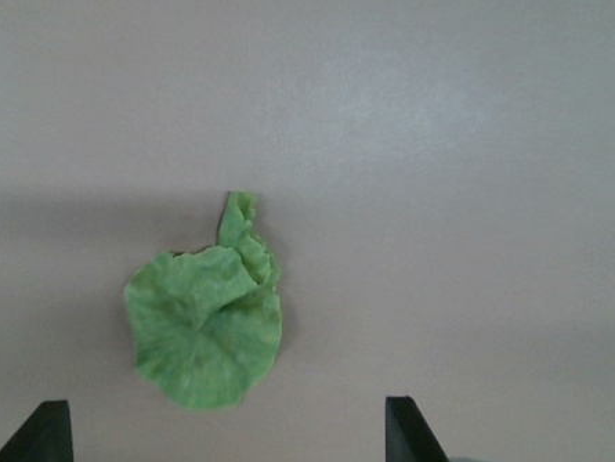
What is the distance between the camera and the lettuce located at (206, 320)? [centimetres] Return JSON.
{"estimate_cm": 32.4}
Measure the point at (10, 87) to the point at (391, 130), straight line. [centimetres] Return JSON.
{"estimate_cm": 22.8}
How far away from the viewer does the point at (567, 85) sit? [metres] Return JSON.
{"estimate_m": 0.319}
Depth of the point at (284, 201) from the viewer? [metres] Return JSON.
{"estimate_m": 0.321}
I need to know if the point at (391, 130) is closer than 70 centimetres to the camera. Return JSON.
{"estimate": true}
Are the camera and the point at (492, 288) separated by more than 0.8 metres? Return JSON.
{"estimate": false}
